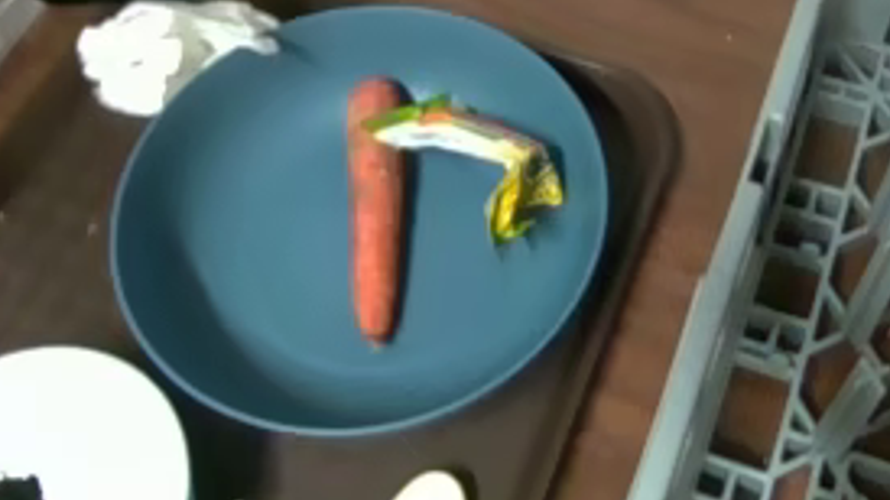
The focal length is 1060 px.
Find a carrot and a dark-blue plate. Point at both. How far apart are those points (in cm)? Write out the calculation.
Carrot: pixel (371, 157), depth ≈ 46.1 cm
Dark-blue plate: pixel (225, 248), depth ≈ 46.4 cm
Gap in the image plane ≈ 7.6 cm
Depth gap = 46.4 − 46.1 = 0.3 cm
Distance = √(gap in the image plane² + depth gap²) = √(7.6² + 0.3²) = 7.6 cm
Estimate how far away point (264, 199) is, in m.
0.479
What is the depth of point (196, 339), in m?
0.427
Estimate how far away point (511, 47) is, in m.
0.473
